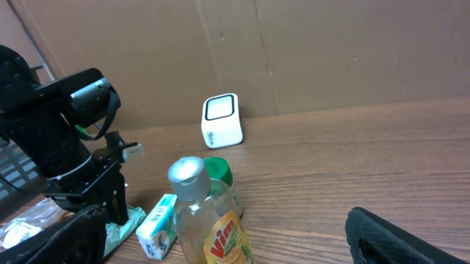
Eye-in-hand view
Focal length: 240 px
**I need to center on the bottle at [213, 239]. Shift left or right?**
left

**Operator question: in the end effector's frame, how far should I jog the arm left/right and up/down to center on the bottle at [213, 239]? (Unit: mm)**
left 17, down 93

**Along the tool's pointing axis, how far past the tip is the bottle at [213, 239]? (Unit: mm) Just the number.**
70

